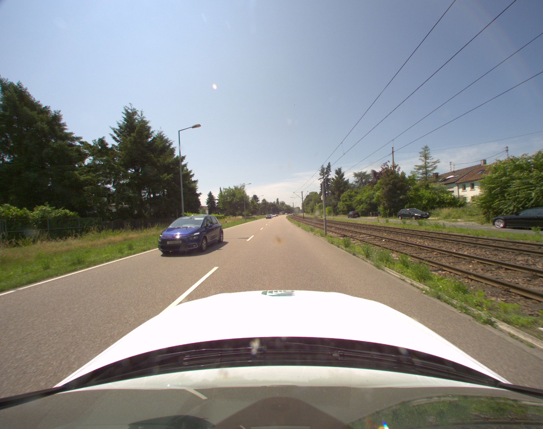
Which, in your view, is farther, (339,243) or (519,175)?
(519,175)

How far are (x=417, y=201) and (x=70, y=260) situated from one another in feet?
132

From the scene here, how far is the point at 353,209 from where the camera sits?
5175 cm

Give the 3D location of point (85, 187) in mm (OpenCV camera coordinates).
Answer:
(-19162, -2577, 20566)

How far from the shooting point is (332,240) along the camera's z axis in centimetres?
1067

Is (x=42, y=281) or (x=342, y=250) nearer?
(x=42, y=281)

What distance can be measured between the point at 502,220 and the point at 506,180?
13.3 feet

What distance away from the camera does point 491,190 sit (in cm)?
1597

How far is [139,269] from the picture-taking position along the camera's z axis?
238 inches

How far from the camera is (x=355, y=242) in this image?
10410 mm

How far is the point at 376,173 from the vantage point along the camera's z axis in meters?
46.8

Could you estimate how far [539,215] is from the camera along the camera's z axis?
11531 millimetres

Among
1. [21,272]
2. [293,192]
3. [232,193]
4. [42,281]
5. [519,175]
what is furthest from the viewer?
[232,193]

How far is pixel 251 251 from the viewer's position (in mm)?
8497

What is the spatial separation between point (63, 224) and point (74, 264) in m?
14.1

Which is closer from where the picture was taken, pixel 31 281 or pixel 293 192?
pixel 31 281

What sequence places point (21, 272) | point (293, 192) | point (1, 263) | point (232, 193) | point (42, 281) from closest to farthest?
1. point (42, 281)
2. point (21, 272)
3. point (1, 263)
4. point (293, 192)
5. point (232, 193)

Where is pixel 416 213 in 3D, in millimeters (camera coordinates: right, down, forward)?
(17925, 55, 25769)

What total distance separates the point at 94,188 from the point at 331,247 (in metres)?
23.6

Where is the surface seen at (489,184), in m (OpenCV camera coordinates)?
(16.79, -2.22, 15.94)

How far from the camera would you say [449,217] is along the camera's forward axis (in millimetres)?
23600

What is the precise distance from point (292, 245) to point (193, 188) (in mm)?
27865

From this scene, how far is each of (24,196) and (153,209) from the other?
38.6 ft
